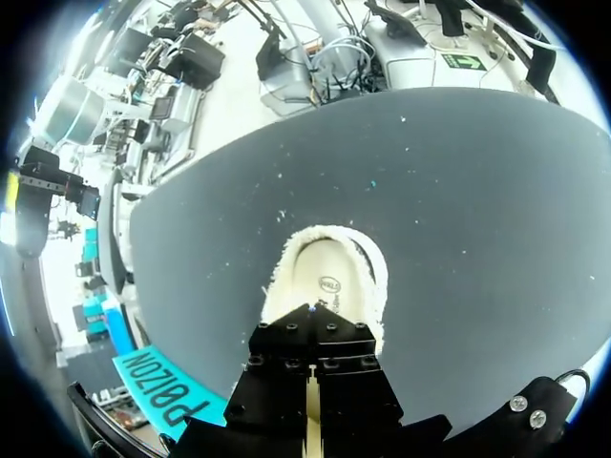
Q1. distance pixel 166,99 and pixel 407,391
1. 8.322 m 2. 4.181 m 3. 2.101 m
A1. 3

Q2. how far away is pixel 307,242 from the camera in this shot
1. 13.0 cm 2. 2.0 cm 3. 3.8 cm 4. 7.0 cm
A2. 1

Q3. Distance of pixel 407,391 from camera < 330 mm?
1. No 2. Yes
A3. 2

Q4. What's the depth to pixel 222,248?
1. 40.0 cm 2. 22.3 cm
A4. 2

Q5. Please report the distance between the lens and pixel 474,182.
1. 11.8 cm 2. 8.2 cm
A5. 1

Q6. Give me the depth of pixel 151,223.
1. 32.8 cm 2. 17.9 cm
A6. 1

